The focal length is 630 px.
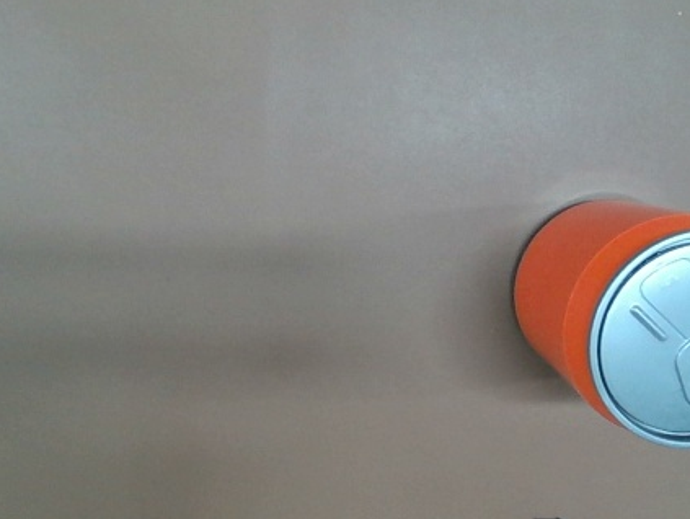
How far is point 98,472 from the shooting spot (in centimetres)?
69.0

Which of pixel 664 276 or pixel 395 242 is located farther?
pixel 395 242

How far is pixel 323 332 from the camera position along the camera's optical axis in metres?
0.656

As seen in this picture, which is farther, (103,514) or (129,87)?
(103,514)

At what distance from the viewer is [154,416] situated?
0.678m

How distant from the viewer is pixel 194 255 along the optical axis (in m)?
0.649

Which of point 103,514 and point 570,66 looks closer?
point 570,66

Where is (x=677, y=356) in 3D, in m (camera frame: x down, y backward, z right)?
(0.069, -0.433, 0.239)

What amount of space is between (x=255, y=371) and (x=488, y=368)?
0.246 m

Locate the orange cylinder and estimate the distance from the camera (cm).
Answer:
[663,332], 43.2 cm

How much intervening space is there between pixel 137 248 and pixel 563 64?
0.456m

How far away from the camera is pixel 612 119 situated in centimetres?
60.9

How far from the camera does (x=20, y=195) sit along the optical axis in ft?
2.122

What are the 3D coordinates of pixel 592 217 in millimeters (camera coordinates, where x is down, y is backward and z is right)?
(-37, -544, 218)

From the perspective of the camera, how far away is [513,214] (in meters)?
0.628

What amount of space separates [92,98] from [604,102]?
0.494 metres

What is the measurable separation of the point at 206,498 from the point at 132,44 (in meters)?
0.472

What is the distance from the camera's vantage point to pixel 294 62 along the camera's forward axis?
0.615 m
